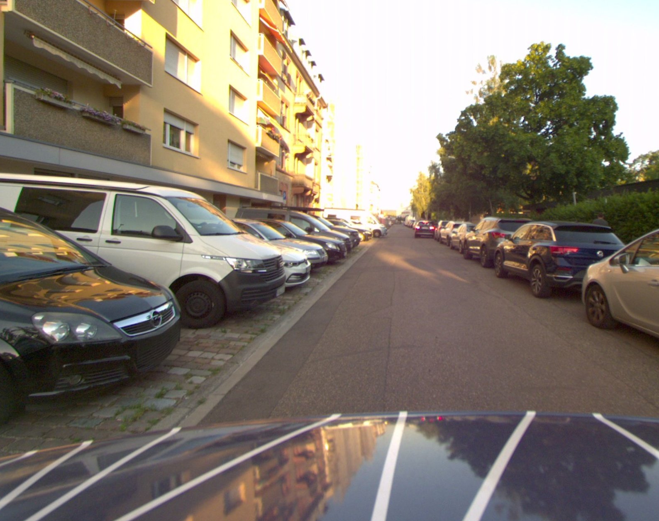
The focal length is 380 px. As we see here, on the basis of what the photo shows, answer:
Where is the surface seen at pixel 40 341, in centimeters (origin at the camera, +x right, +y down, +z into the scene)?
(-201, 55, 327)

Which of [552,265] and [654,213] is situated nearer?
[552,265]

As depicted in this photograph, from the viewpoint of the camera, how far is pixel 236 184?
20.9 m

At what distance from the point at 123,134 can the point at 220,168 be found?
22.3ft

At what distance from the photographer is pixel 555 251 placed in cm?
635

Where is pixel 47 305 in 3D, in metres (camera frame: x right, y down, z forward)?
(-2.23, 0.34, 3.68)

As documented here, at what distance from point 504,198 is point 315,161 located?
1875 cm

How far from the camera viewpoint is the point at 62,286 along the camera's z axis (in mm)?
4144

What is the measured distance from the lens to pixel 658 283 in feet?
11.7

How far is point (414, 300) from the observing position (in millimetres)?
7607

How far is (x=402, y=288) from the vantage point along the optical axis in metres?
9.05

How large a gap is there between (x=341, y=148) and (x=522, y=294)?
40.1 m

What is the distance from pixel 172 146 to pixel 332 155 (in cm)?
3130

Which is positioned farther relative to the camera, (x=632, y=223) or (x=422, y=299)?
(x=632, y=223)

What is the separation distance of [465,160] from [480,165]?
3.57ft

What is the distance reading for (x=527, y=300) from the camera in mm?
7288

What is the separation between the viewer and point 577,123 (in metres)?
20.9

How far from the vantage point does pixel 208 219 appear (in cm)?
695

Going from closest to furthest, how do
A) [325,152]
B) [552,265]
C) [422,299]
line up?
[552,265] → [422,299] → [325,152]

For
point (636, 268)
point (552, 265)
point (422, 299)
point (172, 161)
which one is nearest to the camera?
point (636, 268)

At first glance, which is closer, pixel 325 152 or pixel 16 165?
pixel 16 165

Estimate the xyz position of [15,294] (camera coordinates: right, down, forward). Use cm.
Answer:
(-253, 25, 377)

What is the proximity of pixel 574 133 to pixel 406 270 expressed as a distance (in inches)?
533
